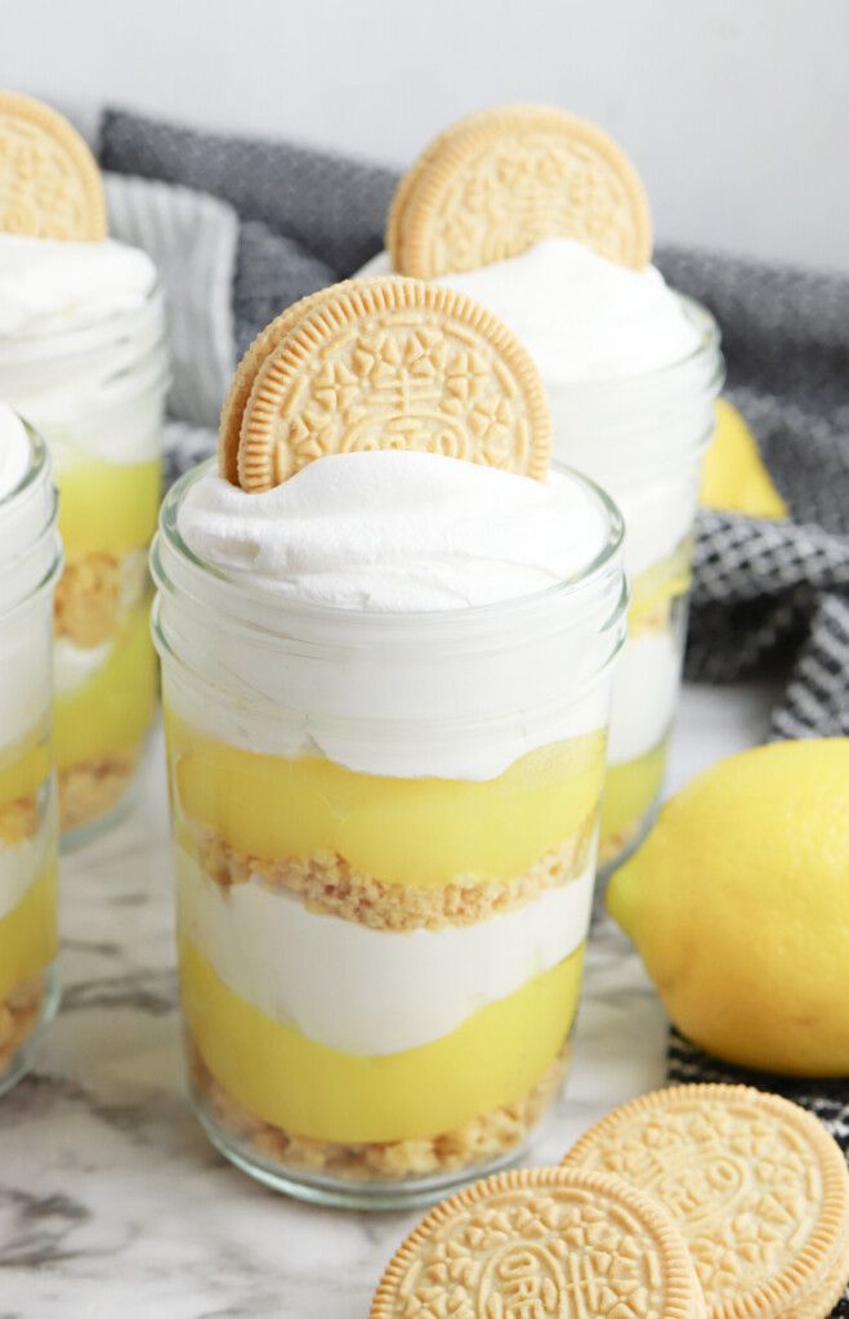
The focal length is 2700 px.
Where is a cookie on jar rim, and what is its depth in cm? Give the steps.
Location: (383, 384)
Opposite edges: (227, 397), (539, 376)
Span in pixels = sqrt((539 - 227)^2 + (397 - 376)^2) = 313 px
Actual span ≈ 4.5 cm
Distance from the camera = focal length * actual span / span in pixels = 2700 * 4.5 / 313 = 38.8 cm
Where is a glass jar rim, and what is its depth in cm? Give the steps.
Location: (385, 616)
Opposite edges: (152, 560), (603, 572)
Span in pixels = sqrt((603 - 152)^2 + (572 - 560)^2) = 451 px
Actual span ≈ 6.5 cm
Distance from the camera = focal length * actual span / span in pixels = 2700 * 6.5 / 451 = 38.9 cm
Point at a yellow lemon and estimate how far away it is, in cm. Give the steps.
Location: (737, 470)
Opposite edges: (718, 398), (753, 515)
Span in pixels = sqrt((753 - 718)^2 + (515 - 398)^2) = 122 px
Actual span ≈ 2.7 cm
Distance from the camera = focal length * actual span / span in pixels = 2700 * 2.7 / 122 = 59.8 cm
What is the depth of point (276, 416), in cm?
39.1
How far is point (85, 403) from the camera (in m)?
0.483
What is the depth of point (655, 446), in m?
0.468
